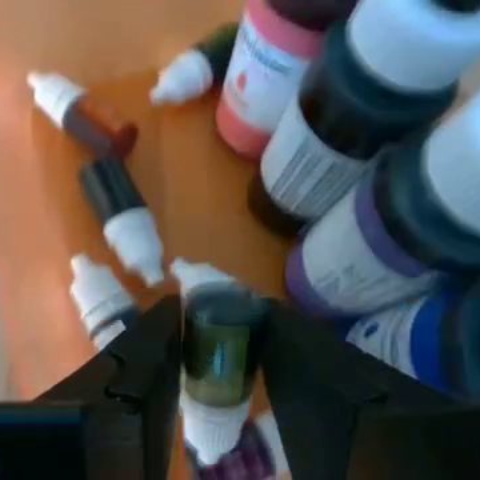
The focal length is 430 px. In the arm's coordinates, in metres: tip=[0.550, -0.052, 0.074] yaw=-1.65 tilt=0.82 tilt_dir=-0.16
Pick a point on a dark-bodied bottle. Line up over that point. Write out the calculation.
Dark-bodied bottle: at (216, 350)
Where the gripper would land: (228, 319)
Gap right in the picture ≈ -0.005 m
Gap up in the picture ≈ -0.011 m
Picture right, in the arm's axes = (cos(yaw), sin(yaw)) = (cos(-1.65), sin(-1.65)) = (-0.079, -0.997)
Picture up, in the arm's axes = (-sin(yaw), cos(yaw)) = (0.997, -0.079)
Move = gap right × picture right + gap up × picture up = -0.005 × (-0.079, -0.997) + (-0.011) × (0.997, -0.079) = (-0.011, 0.006) m
New position = tip + move = (0.550, -0.052) + (-0.011, 0.006) = (0.539, -0.046) m
Length of the move = √((-0.011)² + 0.006²) = 0.013 m
Lined up already (within 0.02 m)? 0.013 < 0.02, so yes
